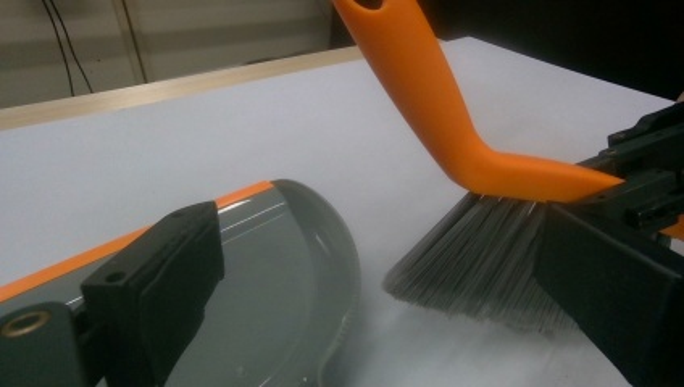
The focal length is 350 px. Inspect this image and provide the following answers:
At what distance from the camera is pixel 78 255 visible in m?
0.198

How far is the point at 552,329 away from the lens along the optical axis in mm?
191

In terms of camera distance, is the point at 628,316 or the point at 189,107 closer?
the point at 628,316

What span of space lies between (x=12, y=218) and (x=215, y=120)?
0.168m

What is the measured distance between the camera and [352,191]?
0.272 m

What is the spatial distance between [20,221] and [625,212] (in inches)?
12.70

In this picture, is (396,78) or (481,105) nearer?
(396,78)

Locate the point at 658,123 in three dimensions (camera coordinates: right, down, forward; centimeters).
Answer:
(16.0, -3.6, 17.5)

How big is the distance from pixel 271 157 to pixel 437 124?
192mm

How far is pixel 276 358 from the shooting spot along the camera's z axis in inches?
6.57

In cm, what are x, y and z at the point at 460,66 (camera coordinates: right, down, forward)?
(17.4, -18.7, 51.5)

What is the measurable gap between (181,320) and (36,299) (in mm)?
159

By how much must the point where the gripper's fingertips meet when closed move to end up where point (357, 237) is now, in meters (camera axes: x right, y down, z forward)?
(0.000, 0.022, 0.120)

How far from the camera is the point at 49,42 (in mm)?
1060

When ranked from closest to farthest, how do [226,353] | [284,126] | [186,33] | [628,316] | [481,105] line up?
[628,316], [226,353], [284,126], [481,105], [186,33]

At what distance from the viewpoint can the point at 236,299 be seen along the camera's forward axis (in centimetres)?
18.9

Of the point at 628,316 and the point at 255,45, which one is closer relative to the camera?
the point at 628,316

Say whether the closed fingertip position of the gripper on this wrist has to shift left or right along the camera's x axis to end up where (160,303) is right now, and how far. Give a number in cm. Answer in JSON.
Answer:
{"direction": "left", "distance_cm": 4.2}

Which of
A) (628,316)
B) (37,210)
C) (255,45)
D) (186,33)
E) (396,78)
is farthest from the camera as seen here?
(255,45)

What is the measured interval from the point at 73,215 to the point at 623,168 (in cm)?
31.6

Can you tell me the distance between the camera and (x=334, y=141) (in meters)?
0.325

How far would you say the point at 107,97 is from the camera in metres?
0.396

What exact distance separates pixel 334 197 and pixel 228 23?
4.645 ft

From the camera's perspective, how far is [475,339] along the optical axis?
18.4 cm

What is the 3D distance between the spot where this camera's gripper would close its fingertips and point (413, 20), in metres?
0.066

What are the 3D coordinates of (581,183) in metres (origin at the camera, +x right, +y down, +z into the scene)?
(0.096, -0.004, 0.140)

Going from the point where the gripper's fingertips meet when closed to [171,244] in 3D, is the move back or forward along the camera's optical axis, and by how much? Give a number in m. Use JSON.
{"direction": "back", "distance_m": 0.047}
